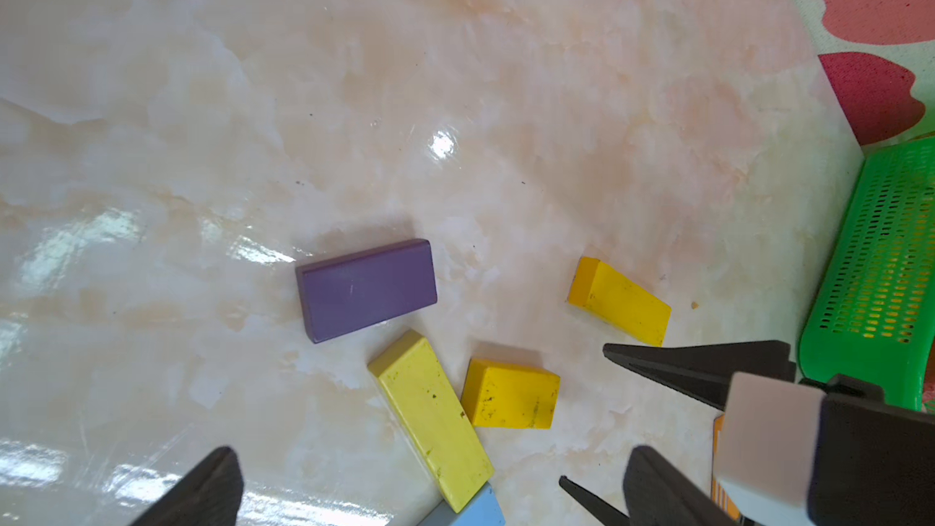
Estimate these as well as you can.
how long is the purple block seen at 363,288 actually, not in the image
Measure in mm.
61 mm
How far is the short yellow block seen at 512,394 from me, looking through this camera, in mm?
232 mm
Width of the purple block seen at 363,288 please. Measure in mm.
30 mm
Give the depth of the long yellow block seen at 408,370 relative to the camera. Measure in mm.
195 mm
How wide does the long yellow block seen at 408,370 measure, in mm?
29 mm
